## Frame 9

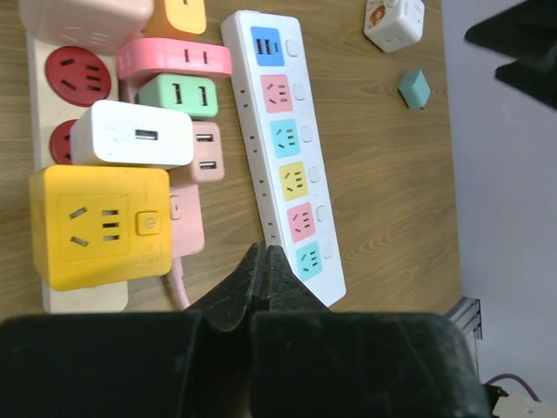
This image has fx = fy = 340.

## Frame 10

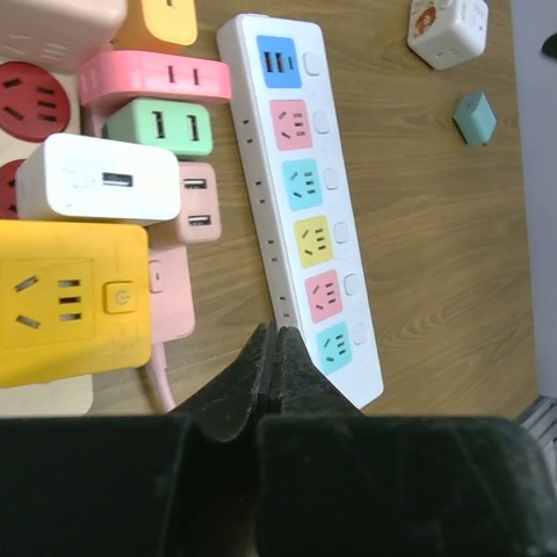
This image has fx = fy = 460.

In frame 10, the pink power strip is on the left.
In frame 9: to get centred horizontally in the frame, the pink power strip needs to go right.
